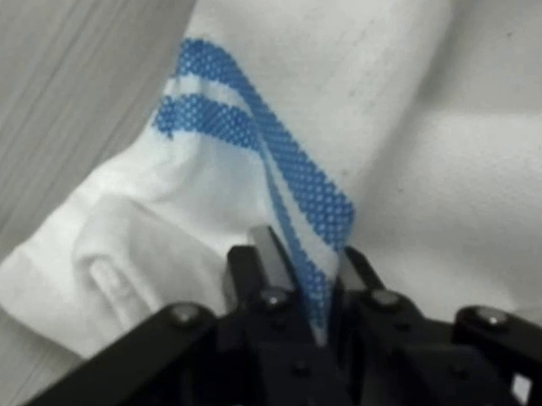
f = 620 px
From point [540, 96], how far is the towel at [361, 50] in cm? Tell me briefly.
I'd say 4.9 cm.

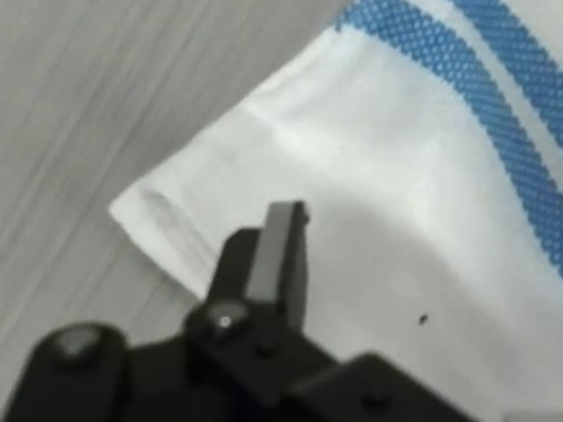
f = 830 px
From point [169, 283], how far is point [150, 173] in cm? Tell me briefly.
I'd say 3.2 cm.

